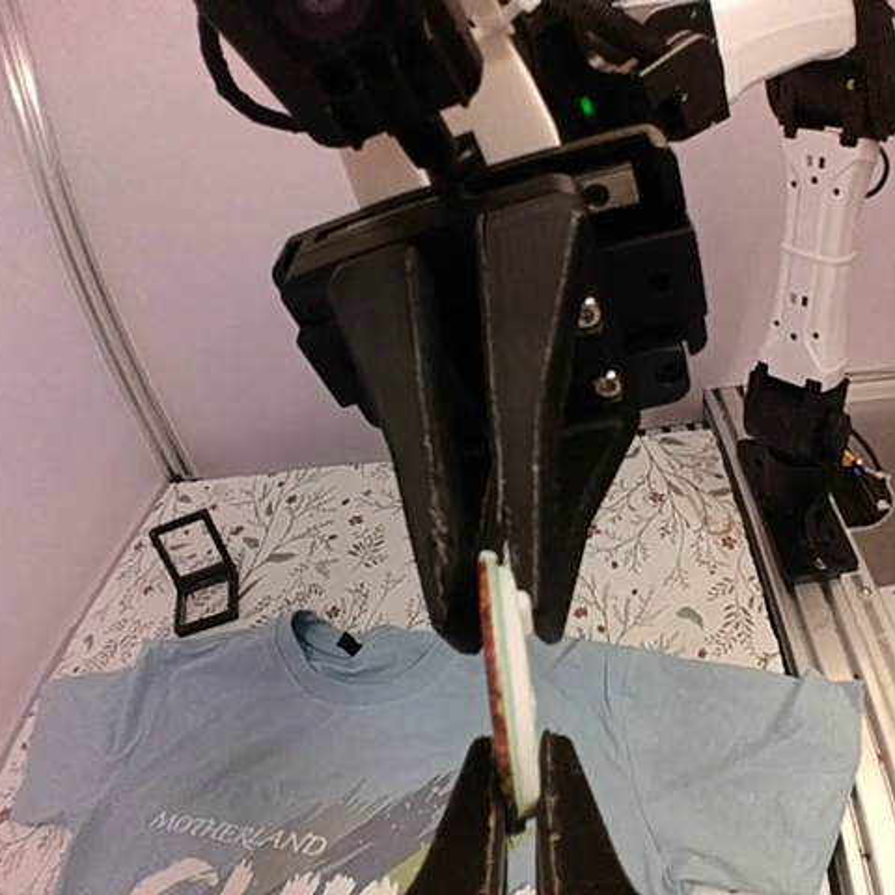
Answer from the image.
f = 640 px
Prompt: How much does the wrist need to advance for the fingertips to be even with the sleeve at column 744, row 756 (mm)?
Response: Approx. 184 mm.

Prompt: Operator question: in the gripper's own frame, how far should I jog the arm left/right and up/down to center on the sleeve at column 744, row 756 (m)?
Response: It's 0.151 m right and 0.266 m down.

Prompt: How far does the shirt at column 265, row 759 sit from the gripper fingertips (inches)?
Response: It measures 17.1 in.

